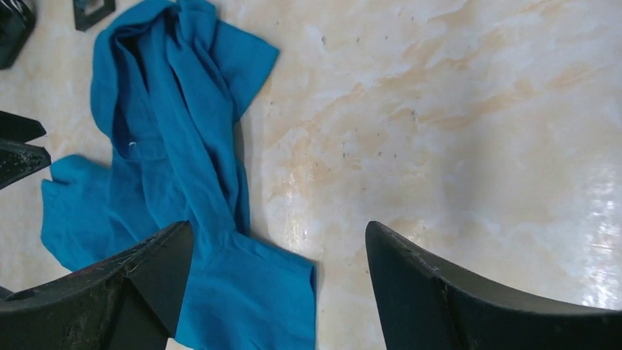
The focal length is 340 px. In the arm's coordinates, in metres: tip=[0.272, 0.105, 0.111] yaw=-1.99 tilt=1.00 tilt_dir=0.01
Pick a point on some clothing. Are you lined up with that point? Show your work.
Clothing: at (183, 67)
Going straight down, the gripper lands at: (359, 211)
Offset right in the picture ≈ -0.130 m
Offset up in the picture ≈ 0.110 m
Picture right, in the arm's axes = (cos(yaw), sin(yaw)) = (cos(-1.99), sin(-1.99)) = (-0.407, -0.913)
Picture up, in the arm's axes = (-sin(yaw), cos(yaw)) = (0.913, -0.407)
Move = offset right × picture right + offset up × picture up = -0.130 × (-0.407, -0.913) + 0.110 × (0.913, -0.407) = (0.153, 0.074) m
New position = tip + move = (0.272, 0.105) + (0.153, 0.074) = (0.425, 0.179) m
Distance to move = √(0.153² + 0.074²) = 0.170 m
Lined up (within 0.02 m)? 0.170 ≥ 0.02, so no
